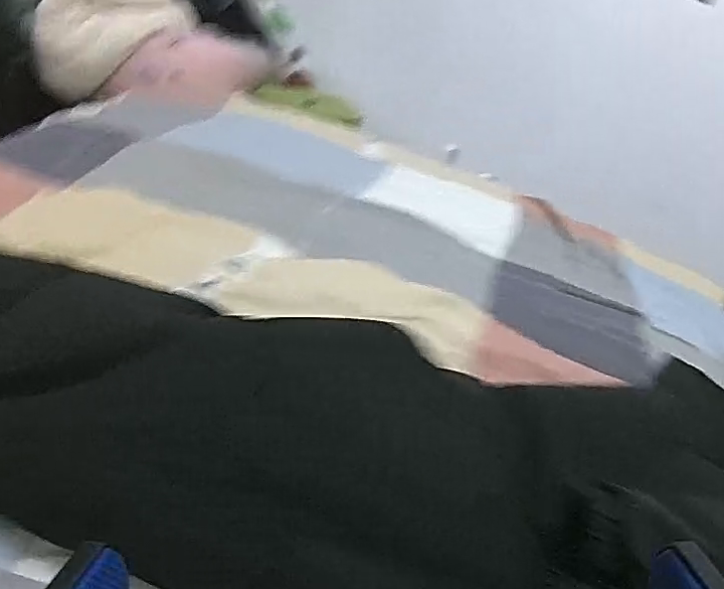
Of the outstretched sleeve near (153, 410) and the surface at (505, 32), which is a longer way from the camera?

surface at (505, 32)

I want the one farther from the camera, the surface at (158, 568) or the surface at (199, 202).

surface at (199, 202)

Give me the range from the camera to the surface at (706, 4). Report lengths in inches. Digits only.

54.0

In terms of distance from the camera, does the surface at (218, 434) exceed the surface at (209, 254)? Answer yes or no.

No

